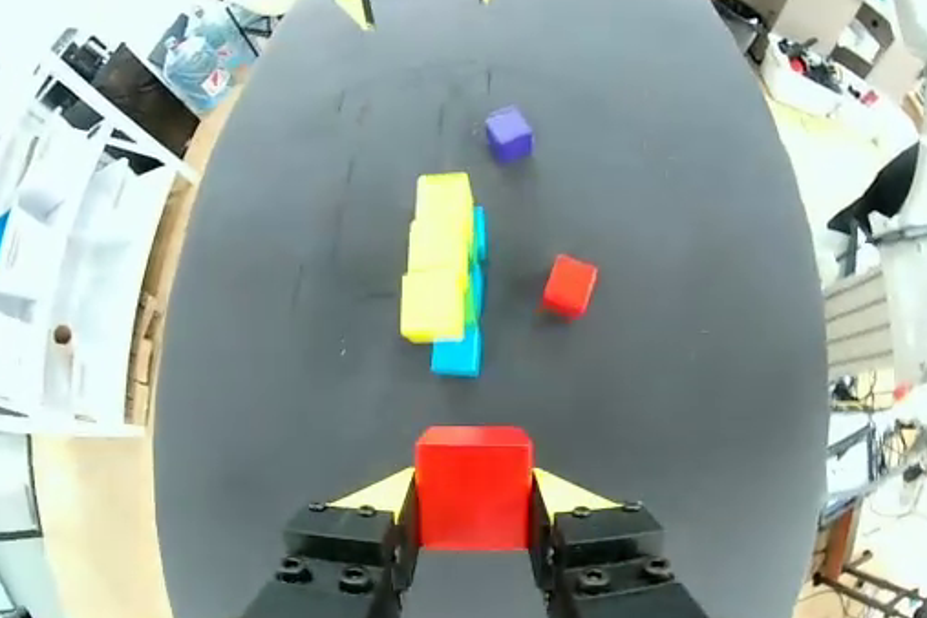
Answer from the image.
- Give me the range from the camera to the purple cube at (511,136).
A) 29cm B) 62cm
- A
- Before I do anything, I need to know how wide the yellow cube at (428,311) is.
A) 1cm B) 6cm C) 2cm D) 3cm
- D
